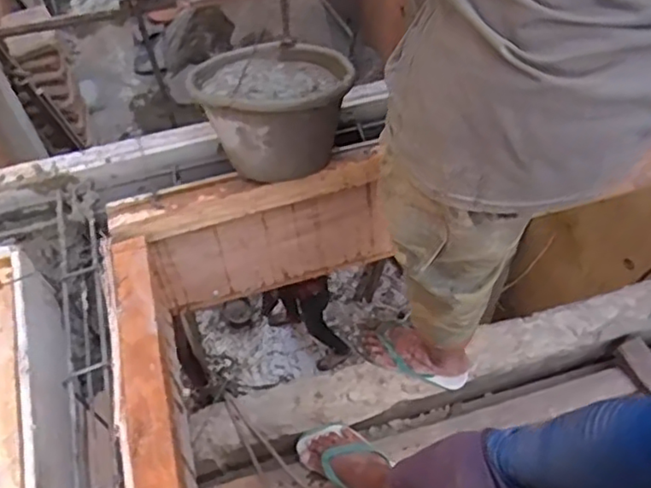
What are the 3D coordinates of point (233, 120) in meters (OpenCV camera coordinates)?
(-0.139, -0.187, 0.948)

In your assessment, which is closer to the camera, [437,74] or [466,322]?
[437,74]

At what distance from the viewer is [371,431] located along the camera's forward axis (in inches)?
55.41

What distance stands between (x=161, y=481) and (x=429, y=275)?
0.426 metres

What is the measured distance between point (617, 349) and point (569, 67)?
42.52 inches

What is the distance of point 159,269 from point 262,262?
0.195 m

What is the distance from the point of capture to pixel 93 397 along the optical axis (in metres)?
1.009

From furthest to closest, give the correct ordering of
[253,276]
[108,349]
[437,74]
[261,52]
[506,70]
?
[253,276], [261,52], [108,349], [437,74], [506,70]

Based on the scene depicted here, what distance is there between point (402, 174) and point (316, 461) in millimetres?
814

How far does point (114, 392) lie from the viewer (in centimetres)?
85.8

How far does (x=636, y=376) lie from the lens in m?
1.351

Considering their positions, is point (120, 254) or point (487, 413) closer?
point (120, 254)

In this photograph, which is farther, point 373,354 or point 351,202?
point 373,354

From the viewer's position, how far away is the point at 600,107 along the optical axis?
503 millimetres

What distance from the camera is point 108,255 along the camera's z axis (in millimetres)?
974

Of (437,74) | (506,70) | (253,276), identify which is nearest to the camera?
(506,70)

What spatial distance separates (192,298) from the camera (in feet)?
4.039

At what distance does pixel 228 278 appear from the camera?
1.223 metres

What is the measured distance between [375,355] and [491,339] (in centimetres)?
25.4

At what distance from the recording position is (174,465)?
0.785m

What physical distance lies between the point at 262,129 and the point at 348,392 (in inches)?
24.57

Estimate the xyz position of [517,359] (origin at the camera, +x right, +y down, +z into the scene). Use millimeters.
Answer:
(413, 249, 1347)

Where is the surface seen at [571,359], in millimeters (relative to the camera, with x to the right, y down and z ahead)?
(549, 258, 1392)
